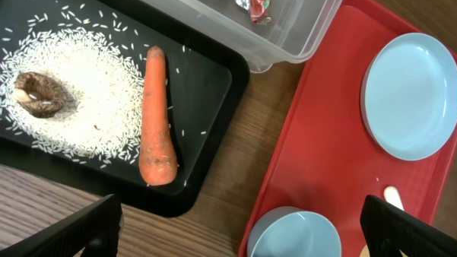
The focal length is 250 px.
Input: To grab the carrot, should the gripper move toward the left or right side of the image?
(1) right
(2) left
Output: (2)
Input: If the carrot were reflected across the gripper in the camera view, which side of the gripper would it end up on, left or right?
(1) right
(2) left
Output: (1)
